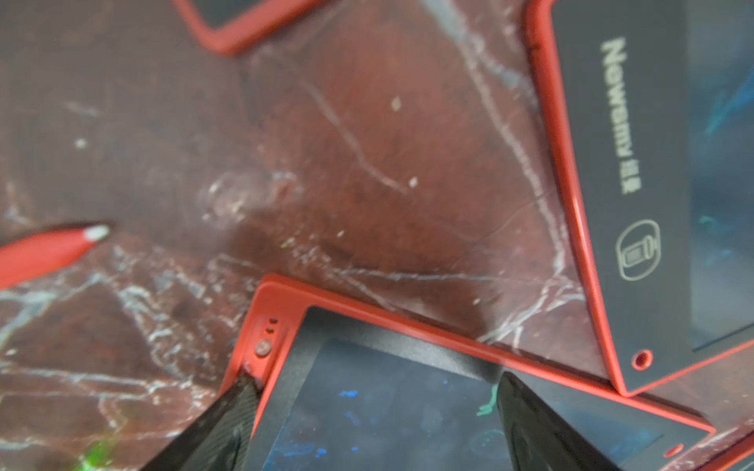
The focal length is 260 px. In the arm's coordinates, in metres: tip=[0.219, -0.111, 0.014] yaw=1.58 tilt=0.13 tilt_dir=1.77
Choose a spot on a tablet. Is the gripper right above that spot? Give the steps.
Tablet: pixel (381, 389)
Where the gripper would land: (376, 383)
Error right in the picture ~ 0.001 m
Error up in the picture ~ -0.002 m
Picture right, in the arm's axes = (cos(yaw), sin(yaw)) = (cos(1.58), sin(1.58)) = (-0.009, 1.000)
Picture up, in the arm's axes = (-sin(yaw), cos(yaw)) = (-1.000, -0.009)
Move = error right * picture right + error up * picture up = 0.001 * (-0.009, 1.000) + (-0.002) * (-1.000, -0.009) = (0.002, 0.001) m
Target = tip + move = (0.219, -0.111) + (0.002, 0.001) = (0.221, -0.110) m
Length of the move = sqrt(0.002**2 + 0.001**2) = 0.002 m
Lined up (within 0.02 m)? 0.002 < 0.02, so yes
